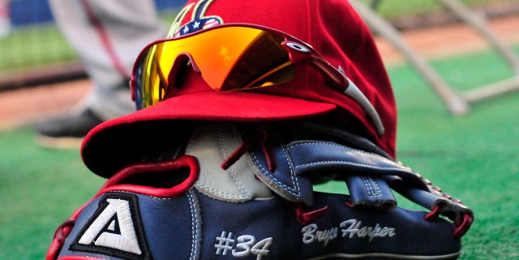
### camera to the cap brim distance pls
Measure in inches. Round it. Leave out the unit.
35

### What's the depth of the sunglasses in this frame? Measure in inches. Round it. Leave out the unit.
36

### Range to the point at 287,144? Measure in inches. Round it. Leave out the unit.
36

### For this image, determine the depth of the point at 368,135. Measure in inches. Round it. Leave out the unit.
39

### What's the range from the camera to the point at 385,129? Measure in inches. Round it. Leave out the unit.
40

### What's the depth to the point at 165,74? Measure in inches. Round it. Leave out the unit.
38

